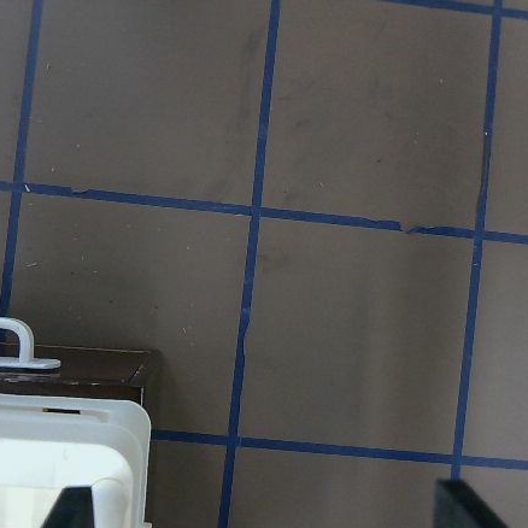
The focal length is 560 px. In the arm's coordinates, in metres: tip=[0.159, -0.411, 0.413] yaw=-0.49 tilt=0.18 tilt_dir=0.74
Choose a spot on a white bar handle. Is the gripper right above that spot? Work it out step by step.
White bar handle: pixel (27, 362)
Going straight down, the gripper lands at: (211, 373)
Offset right in the picture ≈ -0.139 m
Offset up in the picture ≈ 0.025 m
Picture right, in the arm's axes = (cos(yaw), sin(yaw)) = (cos(-0.49), sin(-0.49)) = (0.882, -0.471)
Picture up, in the arm's axes = (-sin(yaw), cos(yaw)) = (0.471, 0.882)
Move = offset right × picture right + offset up × picture up = -0.139 × (0.882, -0.471) + 0.025 × (0.471, 0.882) = (-0.111, 0.088) m
Target = tip + move = (0.159, -0.411) + (-0.111, 0.088) = (0.048, -0.323) m
Length of the move = √((-0.111)² + 0.088²) = 0.142 m
Lined up (within 0.02 m)? 0.142 ≥ 0.02, so no
